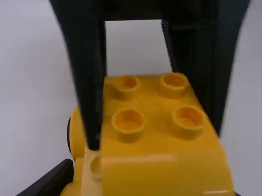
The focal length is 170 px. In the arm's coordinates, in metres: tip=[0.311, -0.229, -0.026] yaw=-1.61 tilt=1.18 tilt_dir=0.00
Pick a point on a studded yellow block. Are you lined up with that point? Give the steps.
Studded yellow block: at (157, 114)
Where the gripper would land if it went straight down: (127, 167)
Error right in the image ≈ 0.014 m
Error up in the image ≈ -0.002 m
Image right, in the arm's axes = (cos(yaw), sin(yaw)) = (cos(-1.61), sin(-1.61)) = (-0.039, -0.999)
Image up, in the arm's axes = (-sin(yaw), cos(yaw)) = (0.999, -0.039)
Move = error right * image right + error up * image up = 0.014 * (-0.039, -0.999) + (-0.002) * (0.999, -0.039) = (-0.003, -0.014) m
Target = tip + move = (0.311, -0.229) + (-0.003, -0.014) = (0.308, -0.243) m
Distance to move = sqrt((-0.003)^2 + (-0.014)^2) = 0.014 m
Lined up (within 0.02 m)? 0.014 < 0.02, so yes
